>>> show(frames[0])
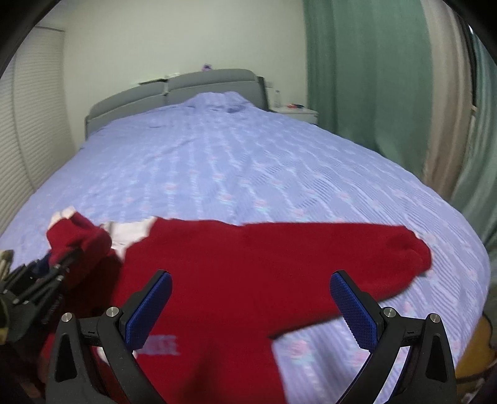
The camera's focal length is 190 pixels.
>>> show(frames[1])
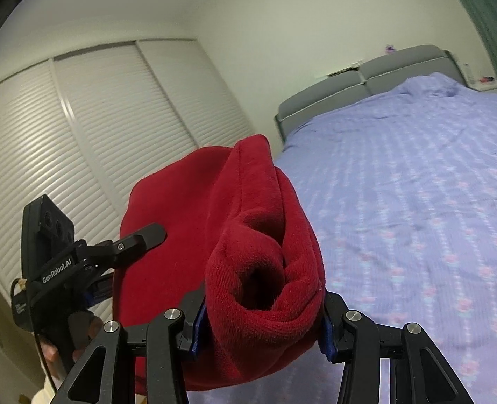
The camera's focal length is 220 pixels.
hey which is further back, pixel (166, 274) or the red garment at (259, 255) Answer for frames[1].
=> pixel (166, 274)
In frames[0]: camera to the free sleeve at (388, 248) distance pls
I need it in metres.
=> 0.214m
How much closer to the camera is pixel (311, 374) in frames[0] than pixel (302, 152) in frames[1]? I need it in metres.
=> 1.108m
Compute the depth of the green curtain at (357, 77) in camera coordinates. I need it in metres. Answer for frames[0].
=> 1.058m
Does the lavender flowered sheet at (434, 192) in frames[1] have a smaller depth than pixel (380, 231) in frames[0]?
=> no
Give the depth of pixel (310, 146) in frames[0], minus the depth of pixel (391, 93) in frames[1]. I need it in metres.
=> -0.631m
